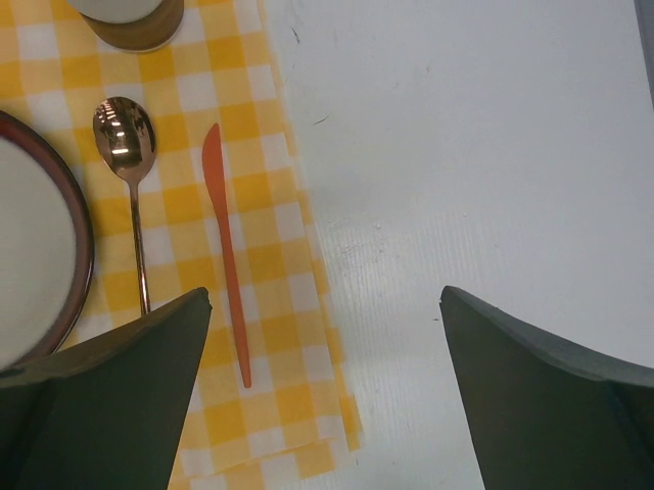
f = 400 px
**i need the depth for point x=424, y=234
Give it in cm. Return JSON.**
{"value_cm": 30.2}

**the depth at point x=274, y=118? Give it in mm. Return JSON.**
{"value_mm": 287}

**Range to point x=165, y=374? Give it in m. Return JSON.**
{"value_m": 0.110}

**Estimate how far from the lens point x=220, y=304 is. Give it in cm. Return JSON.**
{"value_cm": 27.9}

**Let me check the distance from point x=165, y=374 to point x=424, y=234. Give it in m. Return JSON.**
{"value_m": 0.231}

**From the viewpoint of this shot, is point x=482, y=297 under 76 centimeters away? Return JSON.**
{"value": true}

